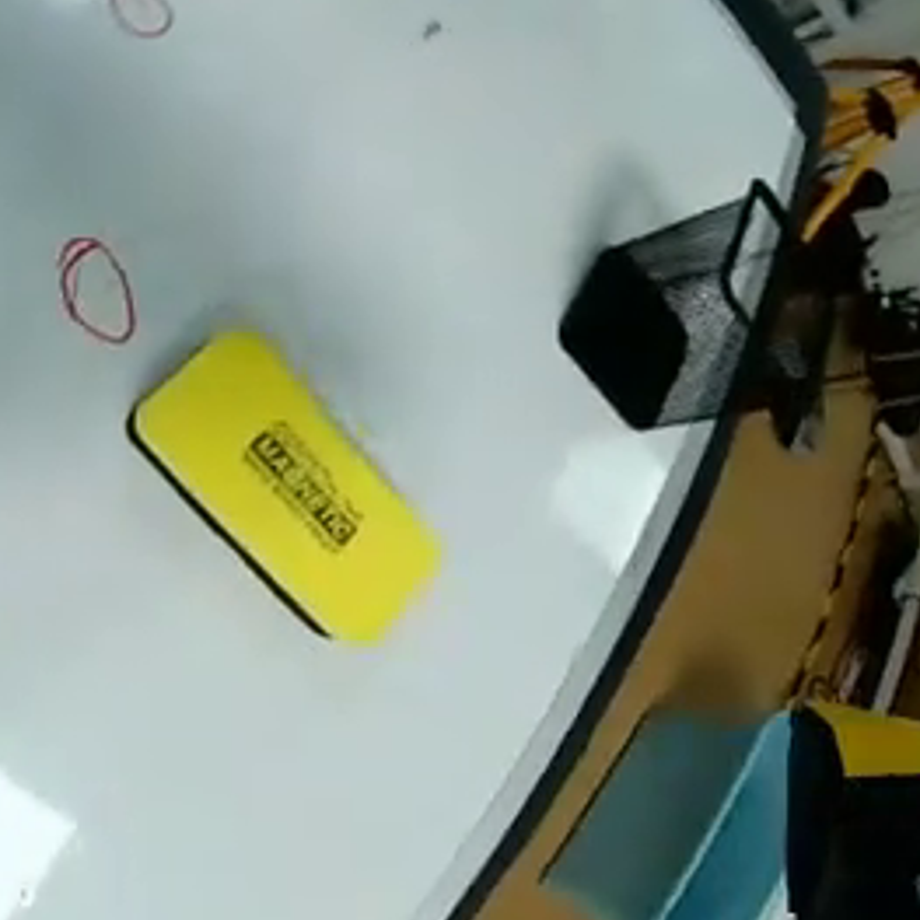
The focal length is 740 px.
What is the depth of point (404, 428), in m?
0.29
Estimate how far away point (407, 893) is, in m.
0.26
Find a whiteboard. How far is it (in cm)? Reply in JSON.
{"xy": [120, 22], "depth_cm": 25.3}
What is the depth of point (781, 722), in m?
1.12
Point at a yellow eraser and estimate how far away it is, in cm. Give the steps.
Location: (236, 432)
Opposite edges: (178, 368), (401, 610)
Size in the image = √((401 − 178)² + (610 − 368)²) = 329 px
True size ≈ 10.8 cm
Distance from the camera = focal length × true size ÷ size in the image = 740 × 10.8 ÷ 329 = 24.3 cm
